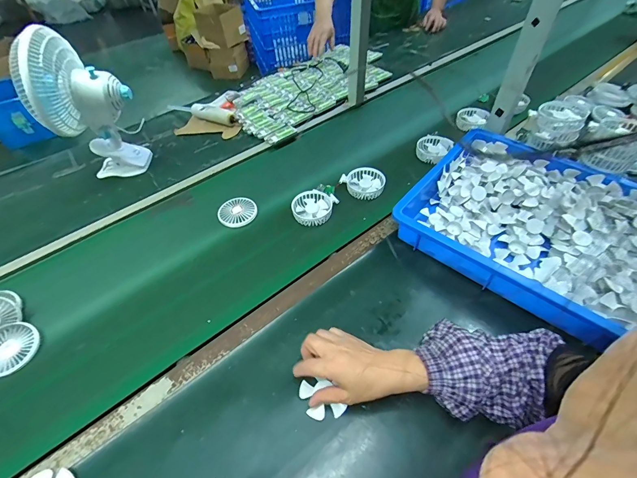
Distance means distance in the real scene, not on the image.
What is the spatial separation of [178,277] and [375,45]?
56.92 inches

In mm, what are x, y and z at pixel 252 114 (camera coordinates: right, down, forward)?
(-215, -405, 1023)

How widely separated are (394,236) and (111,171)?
78.8cm

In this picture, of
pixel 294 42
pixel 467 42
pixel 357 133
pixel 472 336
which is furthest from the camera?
pixel 294 42

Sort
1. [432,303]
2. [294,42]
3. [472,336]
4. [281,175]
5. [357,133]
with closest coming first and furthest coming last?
[472,336], [432,303], [281,175], [357,133], [294,42]

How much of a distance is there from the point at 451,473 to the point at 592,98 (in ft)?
3.839

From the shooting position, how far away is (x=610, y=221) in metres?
0.612

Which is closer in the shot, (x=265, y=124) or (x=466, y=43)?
(x=265, y=124)

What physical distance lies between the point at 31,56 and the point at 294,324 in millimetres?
742

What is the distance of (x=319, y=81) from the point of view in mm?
1153

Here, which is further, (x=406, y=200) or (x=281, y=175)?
(x=281, y=175)

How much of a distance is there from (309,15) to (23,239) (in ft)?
4.748

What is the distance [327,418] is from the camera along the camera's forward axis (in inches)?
17.51

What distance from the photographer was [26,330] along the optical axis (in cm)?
56.2

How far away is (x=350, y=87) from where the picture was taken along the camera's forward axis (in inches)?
40.46

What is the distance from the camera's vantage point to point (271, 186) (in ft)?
2.973

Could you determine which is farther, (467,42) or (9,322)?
(467,42)

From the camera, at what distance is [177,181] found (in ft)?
2.723

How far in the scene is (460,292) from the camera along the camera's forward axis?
0.583 m

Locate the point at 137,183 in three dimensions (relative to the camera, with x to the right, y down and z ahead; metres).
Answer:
(-0.478, -0.146, 0.830)

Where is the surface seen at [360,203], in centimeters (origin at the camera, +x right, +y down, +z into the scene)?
(10.1, -8.4, 74.7)

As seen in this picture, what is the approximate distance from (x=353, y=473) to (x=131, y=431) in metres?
0.316

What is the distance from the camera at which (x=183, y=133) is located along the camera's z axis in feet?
3.286
